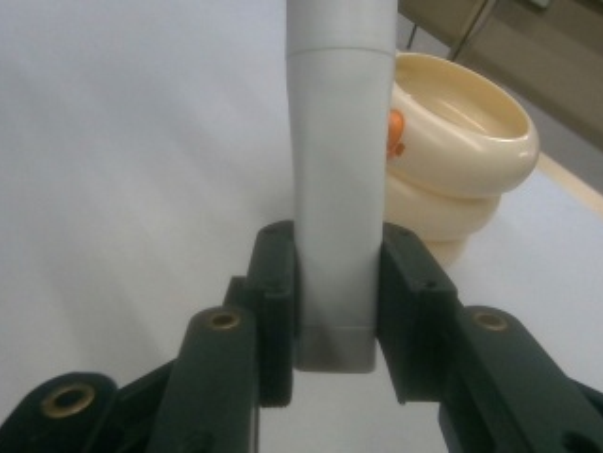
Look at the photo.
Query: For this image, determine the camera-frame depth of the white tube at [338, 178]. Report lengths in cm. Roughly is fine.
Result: 8
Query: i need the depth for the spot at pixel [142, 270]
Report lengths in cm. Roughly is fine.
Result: 20
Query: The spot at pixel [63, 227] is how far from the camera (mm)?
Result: 206
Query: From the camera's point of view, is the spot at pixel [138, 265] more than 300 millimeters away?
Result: No
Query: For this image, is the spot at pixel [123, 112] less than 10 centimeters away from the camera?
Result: No
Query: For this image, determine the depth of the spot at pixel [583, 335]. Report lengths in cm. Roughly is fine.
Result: 26
